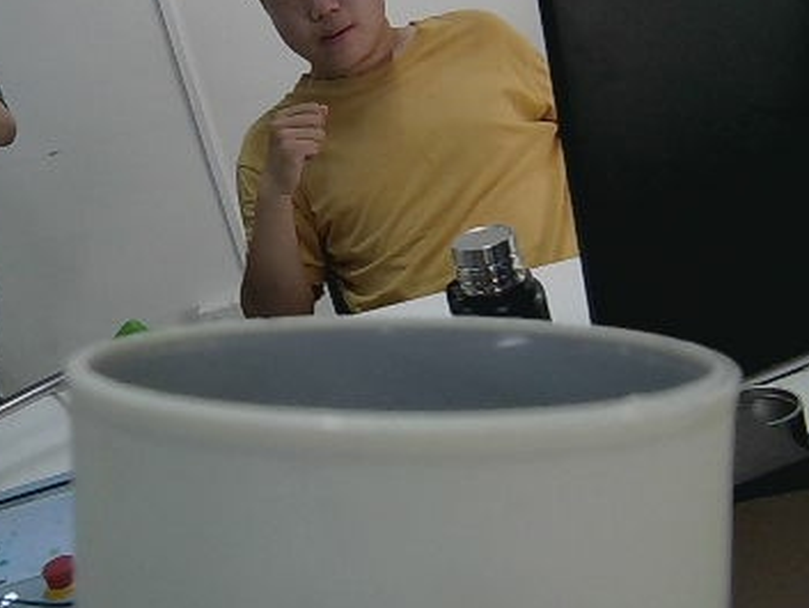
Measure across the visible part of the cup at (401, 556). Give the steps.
Real size ≈ 7.2 cm
Endpoints: (79, 556), (727, 556)
Size in the image = 727 - 79 = 648 px
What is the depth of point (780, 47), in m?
0.619
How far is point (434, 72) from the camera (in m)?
1.508
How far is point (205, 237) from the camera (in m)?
2.579
